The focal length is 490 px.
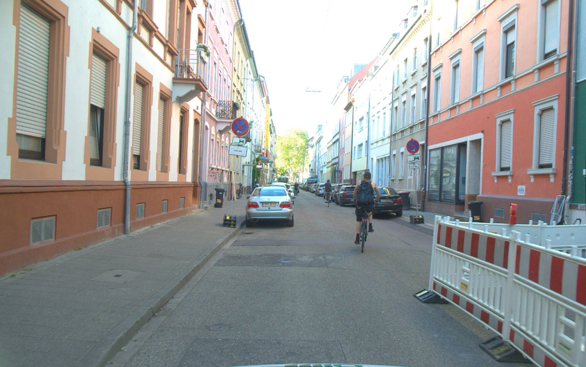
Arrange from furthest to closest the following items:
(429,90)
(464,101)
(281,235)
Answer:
(429,90), (464,101), (281,235)

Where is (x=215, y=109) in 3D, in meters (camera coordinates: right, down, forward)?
(-4.27, -3.55, 25.69)

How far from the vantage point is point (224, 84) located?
96.0 ft

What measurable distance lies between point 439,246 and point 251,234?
9.04 m

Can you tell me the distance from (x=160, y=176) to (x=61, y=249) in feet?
22.7

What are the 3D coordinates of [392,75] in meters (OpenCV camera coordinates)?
(7.61, -7.99, 39.48)

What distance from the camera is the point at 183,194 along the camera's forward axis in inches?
718

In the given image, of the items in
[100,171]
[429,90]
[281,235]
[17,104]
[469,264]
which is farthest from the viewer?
[429,90]

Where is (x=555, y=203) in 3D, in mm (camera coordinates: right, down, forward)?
(7518, 636, 14358)

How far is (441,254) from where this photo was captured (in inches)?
262

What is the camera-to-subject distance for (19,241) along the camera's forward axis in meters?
6.98

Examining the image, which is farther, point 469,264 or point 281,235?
point 281,235

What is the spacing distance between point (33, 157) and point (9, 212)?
1.57 meters

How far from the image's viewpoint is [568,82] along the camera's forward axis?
1430cm

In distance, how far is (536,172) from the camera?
15821 mm

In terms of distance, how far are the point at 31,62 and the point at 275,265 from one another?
5.15 m

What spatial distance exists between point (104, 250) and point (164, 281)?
2.63 m

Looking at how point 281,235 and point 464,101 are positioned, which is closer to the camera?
point 281,235

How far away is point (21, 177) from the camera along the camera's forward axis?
7.04 meters

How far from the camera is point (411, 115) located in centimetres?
3248

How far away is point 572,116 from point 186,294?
1231cm

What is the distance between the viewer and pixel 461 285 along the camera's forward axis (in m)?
5.93

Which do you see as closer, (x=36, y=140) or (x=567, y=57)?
(x=36, y=140)
